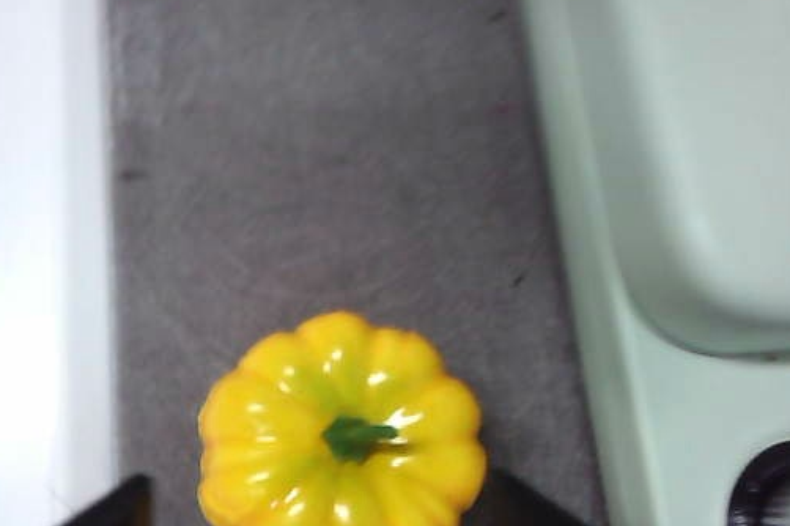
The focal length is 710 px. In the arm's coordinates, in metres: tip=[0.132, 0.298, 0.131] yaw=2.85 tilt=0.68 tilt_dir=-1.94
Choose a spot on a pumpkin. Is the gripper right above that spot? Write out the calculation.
Pumpkin: pixel (342, 454)
Spot straight below the gripper: (304, 511)
Error right in the image ≈ 0.009 m
Error up in the image ≈ 0.014 m
Image right, in the arm's axes = (cos(yaw), sin(yaw)) = (cos(2.85), sin(2.85)) = (-0.958, 0.287)
Image up, in the arm's axes = (-sin(yaw), cos(yaw)) = (-0.287, -0.958)
Move = error right * image right + error up * image up = 0.009 * (-0.958, 0.287) + 0.014 * (-0.287, -0.958) = (-0.013, -0.011) m
Target = tip + move = (0.132, 0.298) + (-0.013, -0.011) = (0.119, 0.287) m
Distance to move = sqrt((-0.013)^2 + (-0.011)^2) = 0.017 m
Lined up (within 0.02 m)? 0.017 < 0.02, so yes
